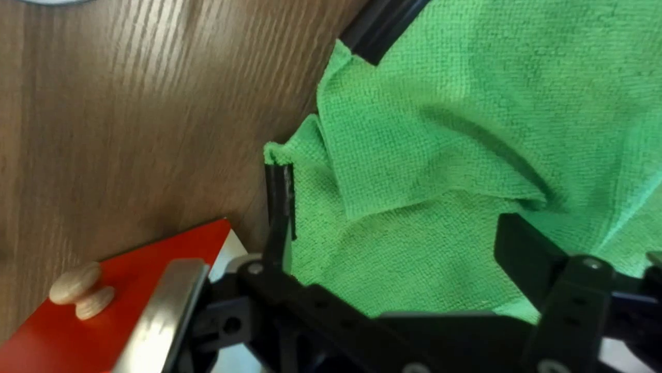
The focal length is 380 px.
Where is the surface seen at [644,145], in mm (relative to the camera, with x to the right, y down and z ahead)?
(144, -20, 176)

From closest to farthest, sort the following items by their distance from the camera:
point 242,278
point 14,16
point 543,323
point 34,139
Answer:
point 543,323, point 242,278, point 14,16, point 34,139

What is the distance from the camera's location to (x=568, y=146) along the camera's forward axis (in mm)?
185

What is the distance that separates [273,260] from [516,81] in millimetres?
139

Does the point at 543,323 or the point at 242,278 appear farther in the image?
the point at 242,278

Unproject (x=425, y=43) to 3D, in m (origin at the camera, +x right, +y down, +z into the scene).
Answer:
(0.042, -0.065, 0.170)

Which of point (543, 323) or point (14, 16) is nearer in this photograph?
point (543, 323)

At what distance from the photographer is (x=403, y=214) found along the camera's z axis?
0.21 m

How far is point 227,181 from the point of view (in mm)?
212

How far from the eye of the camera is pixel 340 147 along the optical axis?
184mm

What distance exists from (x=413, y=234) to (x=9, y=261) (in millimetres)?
261

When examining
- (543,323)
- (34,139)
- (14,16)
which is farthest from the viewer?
(34,139)

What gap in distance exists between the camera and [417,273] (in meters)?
0.22

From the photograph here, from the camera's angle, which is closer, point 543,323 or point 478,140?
point 543,323

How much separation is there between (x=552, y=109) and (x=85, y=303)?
0.788 feet

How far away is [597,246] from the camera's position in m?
0.19

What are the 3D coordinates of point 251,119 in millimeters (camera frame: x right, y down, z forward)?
(-42, -35, 193)

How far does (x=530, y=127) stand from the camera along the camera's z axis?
18.4 centimetres

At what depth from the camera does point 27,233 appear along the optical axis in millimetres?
236

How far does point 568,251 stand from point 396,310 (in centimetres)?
10.1

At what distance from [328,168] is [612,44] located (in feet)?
0.45

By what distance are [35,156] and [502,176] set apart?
0.25 m

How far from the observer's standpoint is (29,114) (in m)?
0.20
